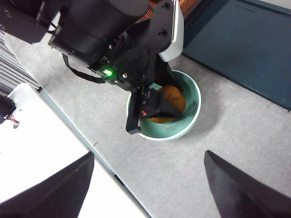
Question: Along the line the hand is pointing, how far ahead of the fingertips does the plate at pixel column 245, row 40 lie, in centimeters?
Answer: About 28.3 cm.

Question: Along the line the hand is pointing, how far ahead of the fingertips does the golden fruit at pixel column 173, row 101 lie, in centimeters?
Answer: About 18.6 cm.

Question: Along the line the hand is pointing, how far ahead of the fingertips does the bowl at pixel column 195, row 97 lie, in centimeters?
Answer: About 19.7 cm.

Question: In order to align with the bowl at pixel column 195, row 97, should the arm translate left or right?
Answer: Right.

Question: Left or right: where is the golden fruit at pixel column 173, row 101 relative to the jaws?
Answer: Right.

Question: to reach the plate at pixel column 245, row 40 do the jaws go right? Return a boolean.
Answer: True

